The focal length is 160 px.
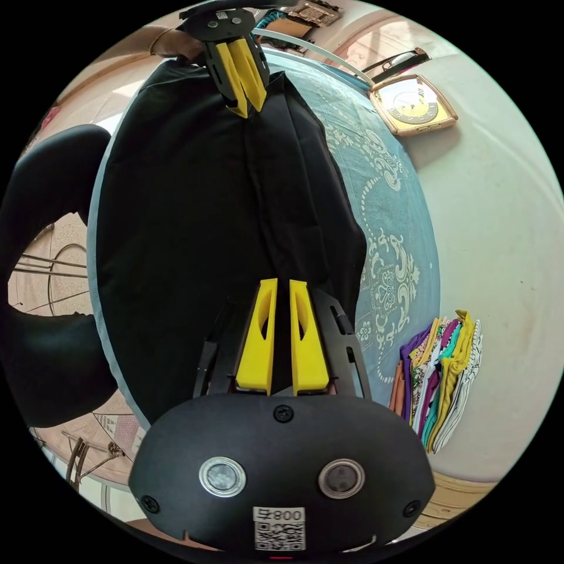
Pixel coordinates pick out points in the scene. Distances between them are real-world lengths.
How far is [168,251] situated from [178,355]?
140mm

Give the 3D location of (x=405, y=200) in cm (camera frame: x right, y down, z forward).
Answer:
(47.8, -33.7, 49.0)

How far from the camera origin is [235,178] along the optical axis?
22.2 cm

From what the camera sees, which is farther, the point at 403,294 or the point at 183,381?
the point at 403,294

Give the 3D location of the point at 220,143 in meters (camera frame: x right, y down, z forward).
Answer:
(-0.109, -0.241, 0.203)

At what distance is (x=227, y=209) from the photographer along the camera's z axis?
0.219 m

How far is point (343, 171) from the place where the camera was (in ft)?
1.130

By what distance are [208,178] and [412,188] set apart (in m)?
0.837

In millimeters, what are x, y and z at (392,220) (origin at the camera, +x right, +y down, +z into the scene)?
(347, -209, 433)

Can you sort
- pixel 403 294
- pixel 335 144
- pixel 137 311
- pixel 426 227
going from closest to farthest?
pixel 137 311
pixel 335 144
pixel 403 294
pixel 426 227

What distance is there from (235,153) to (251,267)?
20.0 centimetres

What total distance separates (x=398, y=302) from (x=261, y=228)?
456mm

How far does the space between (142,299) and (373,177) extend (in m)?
0.636

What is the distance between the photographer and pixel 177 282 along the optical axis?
0.616 feet

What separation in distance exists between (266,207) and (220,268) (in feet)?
0.392

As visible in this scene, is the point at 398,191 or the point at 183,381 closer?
the point at 183,381

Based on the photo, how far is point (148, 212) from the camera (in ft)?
0.550

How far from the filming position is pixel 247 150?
0.224 meters

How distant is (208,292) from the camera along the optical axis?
0.674 feet

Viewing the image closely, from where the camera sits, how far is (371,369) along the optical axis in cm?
37.6

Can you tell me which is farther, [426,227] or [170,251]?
[426,227]

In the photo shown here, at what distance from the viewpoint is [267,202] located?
0.798 feet

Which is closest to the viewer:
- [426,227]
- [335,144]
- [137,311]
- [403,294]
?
[137,311]
